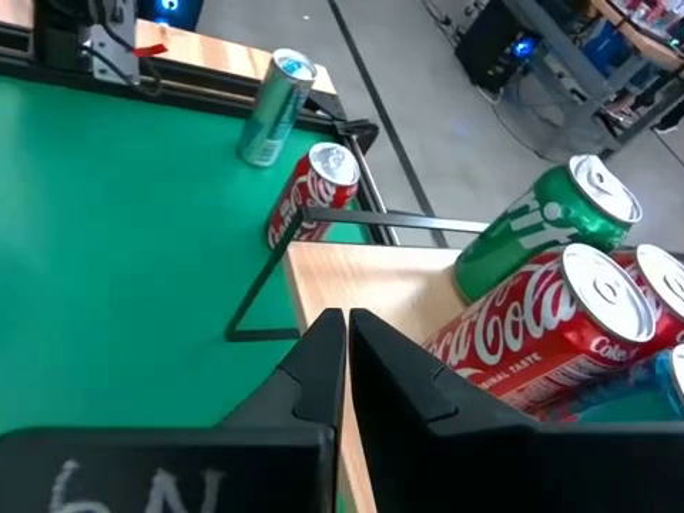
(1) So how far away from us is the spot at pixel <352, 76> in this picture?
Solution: 97.6 inches
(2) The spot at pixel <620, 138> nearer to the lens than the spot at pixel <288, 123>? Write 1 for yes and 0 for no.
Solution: 0
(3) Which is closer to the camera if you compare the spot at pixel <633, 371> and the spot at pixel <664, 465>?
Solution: the spot at pixel <664, 465>
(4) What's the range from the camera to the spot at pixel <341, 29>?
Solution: 108.9 inches
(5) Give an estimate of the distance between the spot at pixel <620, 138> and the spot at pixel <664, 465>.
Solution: 142.4 inches
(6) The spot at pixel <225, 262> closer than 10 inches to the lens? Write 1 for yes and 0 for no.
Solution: 0
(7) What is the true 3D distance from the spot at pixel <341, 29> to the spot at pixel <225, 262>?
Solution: 105.6 inches
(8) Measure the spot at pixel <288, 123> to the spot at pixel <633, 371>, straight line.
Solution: 16.5 inches
